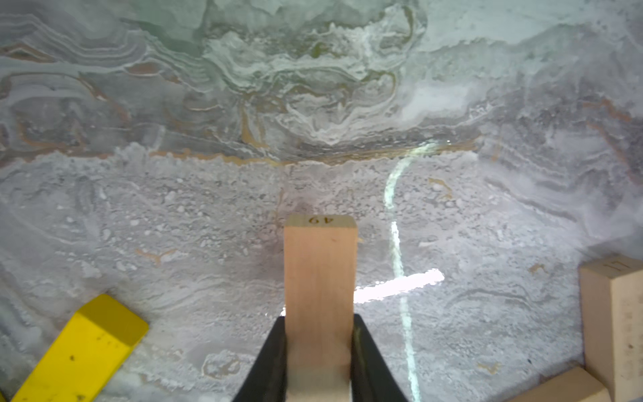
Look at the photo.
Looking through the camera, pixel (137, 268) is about 5 inches away.
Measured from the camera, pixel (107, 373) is 4 inches away.
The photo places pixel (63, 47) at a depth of 4 inches.
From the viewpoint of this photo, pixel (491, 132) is 4 inches away.
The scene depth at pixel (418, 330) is 5 inches.
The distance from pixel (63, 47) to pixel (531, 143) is 9 inches.
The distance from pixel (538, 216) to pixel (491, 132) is 2 inches.
